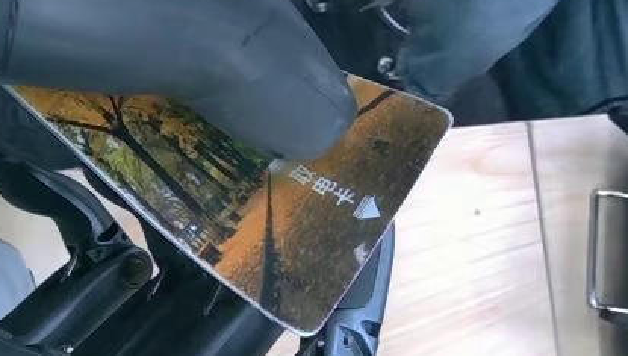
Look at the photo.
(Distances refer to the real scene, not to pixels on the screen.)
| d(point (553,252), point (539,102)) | 73.7 centimetres |
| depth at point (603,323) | 45.3 centimetres |
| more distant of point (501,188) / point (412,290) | point (501,188) |
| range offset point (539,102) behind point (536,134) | 67.8 centimetres |
